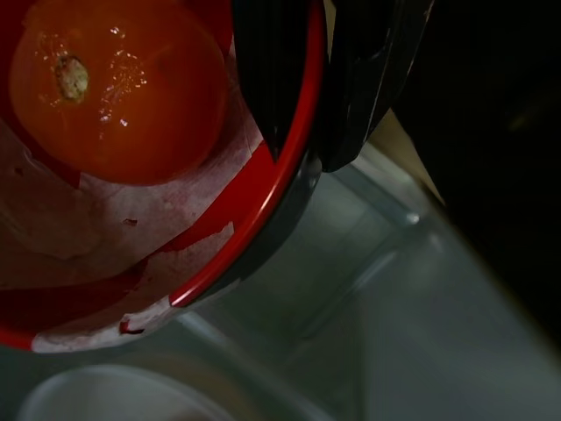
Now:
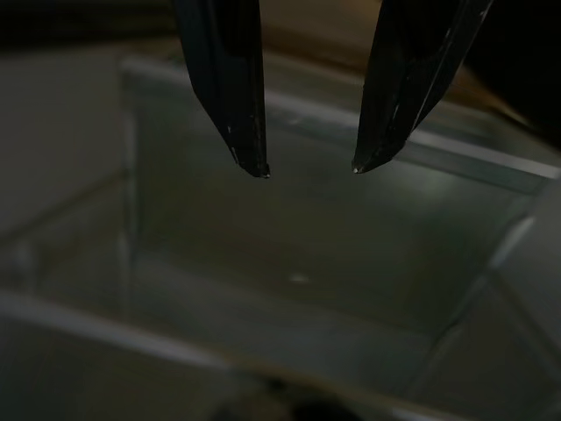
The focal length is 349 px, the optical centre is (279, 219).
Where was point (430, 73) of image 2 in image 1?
on the gripper
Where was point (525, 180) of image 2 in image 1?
[397, 205]
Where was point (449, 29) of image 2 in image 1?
on the gripper
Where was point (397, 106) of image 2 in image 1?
on the gripper
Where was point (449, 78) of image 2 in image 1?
on the gripper
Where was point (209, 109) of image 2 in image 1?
on the gripper
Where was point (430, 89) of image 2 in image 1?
on the gripper
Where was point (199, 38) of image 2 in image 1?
on the gripper
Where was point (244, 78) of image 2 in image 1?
on the gripper
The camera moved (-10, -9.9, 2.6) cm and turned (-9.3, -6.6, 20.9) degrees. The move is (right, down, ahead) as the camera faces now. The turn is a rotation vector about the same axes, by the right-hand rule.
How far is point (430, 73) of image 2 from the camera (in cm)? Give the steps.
Same point in image 1: it moves with the camera, so can't triangulate
Estimated depth ≈ 6.9 cm
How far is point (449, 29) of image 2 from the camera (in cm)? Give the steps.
Same point in image 1: it moves with the camera, so can't triangulate
Estimated depth ≈ 6.2 cm
